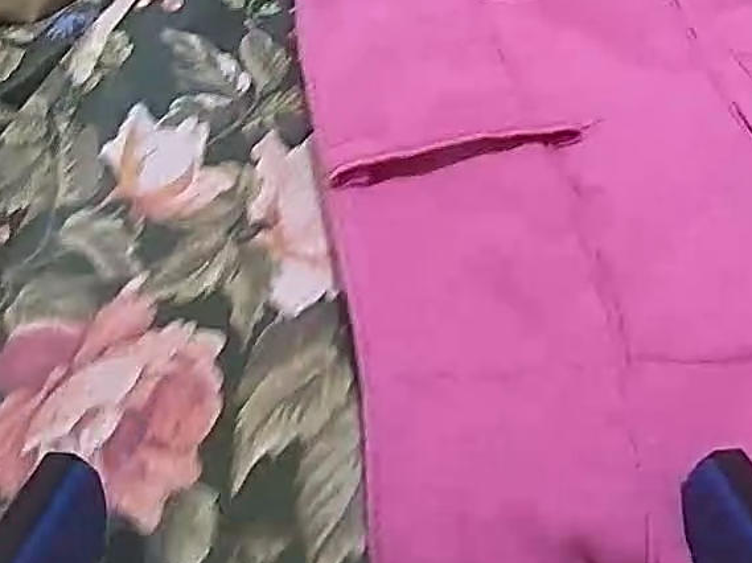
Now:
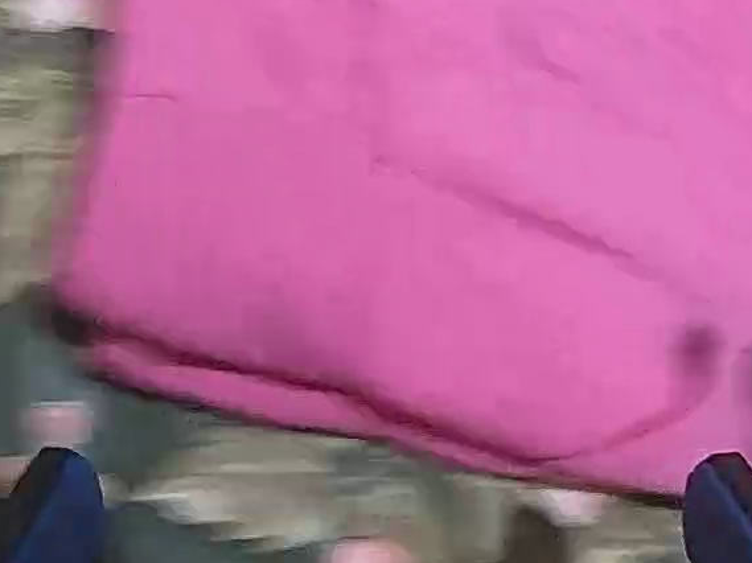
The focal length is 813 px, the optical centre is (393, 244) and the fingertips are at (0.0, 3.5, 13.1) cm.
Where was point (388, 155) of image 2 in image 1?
[645, 349]
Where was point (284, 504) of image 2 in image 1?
out of view
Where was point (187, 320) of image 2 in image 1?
out of view
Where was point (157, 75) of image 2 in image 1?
[401, 346]
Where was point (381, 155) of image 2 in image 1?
[637, 351]
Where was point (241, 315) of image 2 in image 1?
[554, 547]
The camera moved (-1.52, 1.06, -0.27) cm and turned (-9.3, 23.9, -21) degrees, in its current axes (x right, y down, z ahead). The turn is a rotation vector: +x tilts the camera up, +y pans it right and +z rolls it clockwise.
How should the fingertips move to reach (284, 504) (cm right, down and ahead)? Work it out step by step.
Match in image 1: out of view, so can't triangulate
Depth ~ 12.3 cm
Right of the camera ~ -1.7 cm
Down from the camera ~ 4.1 cm
From the fingertips = (right, down, depth) - fingertips = (-1.7, 4.1, 12.3) - (0.0, 3.5, 13.1) = (-1.7, 0.6, -0.8) cm
Between the fingers? yes
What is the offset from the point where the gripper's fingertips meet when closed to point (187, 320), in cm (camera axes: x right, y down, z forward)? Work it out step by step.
Match in image 1: out of view, so can't triangulate
Depth ~ 11.8 cm
Right of the camera = (x - centre x) * depth / focal length = (187 - 393) * 11.8 / 813 = -3.0 cm
Down from the camera = (y - centre y) * depth / focal length = (320 - 244) * 11.8 / 813 = 1.1 cm
From the fingertips = (right, down, depth) - fingertips = (-3.0, 1.1, 11.8) - (0.0, 3.5, 13.1) = (-3.0, -2.4, -1.3) cm
Between the fingers? no
